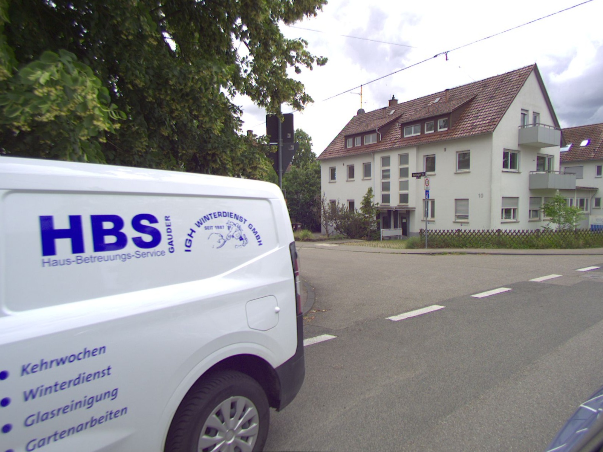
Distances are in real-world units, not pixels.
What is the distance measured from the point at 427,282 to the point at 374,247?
35.1ft

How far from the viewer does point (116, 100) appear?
2.58 meters

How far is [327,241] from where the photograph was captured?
2399 centimetres

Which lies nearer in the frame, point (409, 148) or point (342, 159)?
point (409, 148)

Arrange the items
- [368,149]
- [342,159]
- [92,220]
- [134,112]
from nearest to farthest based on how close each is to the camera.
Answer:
1. [92,220]
2. [134,112]
3. [368,149]
4. [342,159]

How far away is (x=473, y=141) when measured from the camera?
2361 cm

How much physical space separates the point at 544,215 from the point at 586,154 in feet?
60.8

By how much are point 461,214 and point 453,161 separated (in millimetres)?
3370

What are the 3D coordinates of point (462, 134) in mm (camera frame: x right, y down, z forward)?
(10075, -5507, 23636)

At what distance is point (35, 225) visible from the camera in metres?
1.57

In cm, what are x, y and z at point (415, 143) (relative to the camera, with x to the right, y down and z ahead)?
(803, -560, 2658)

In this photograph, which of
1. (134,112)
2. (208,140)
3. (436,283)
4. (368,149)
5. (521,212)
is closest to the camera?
(134,112)

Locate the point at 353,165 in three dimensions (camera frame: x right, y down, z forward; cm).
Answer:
(478, -534, 3452)

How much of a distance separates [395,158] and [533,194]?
9.42m

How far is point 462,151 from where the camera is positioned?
24428mm

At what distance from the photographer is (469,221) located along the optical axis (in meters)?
24.2

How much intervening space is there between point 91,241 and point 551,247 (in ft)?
65.3

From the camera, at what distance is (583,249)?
651 inches

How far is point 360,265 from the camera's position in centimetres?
1307

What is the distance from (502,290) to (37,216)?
8772 millimetres

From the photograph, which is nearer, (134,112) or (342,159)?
(134,112)

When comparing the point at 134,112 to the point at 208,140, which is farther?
the point at 208,140

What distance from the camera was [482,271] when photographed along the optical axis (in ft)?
36.1
